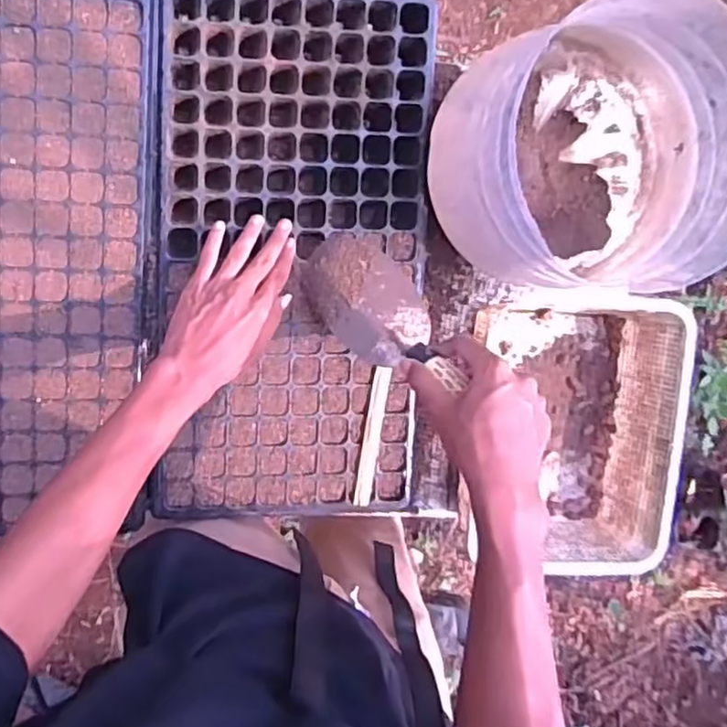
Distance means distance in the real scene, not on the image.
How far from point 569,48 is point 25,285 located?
1.922 ft

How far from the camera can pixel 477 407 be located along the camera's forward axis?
0.505 metres

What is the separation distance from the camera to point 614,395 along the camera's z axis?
822mm

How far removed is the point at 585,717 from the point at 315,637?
1604mm

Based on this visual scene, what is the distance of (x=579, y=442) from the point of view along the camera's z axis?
825mm

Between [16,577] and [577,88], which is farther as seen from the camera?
[577,88]

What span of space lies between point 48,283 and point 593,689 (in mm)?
1780

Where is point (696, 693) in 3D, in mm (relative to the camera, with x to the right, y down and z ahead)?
(814, 824, 1979)

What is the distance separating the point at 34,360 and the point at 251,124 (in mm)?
315

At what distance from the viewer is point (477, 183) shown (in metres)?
0.577

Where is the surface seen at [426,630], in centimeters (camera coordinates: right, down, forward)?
(5.7, 28.5, 77.6)

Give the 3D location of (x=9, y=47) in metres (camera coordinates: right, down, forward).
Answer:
(-0.317, -0.285, 0.506)

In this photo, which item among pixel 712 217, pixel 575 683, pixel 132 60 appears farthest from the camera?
pixel 575 683

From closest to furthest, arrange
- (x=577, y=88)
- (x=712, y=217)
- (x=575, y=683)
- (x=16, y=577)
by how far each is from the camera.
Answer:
(x=16, y=577)
(x=712, y=217)
(x=577, y=88)
(x=575, y=683)

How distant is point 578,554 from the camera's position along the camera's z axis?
0.793 meters

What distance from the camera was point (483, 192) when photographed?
576 mm

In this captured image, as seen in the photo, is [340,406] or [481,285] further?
[481,285]

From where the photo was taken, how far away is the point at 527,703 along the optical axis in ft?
1.488

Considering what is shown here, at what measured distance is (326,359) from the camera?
0.670m

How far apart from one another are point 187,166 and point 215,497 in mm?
338

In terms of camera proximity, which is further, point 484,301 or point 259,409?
point 484,301

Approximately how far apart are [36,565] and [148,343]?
0.268 metres

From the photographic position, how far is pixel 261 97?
23.46 inches
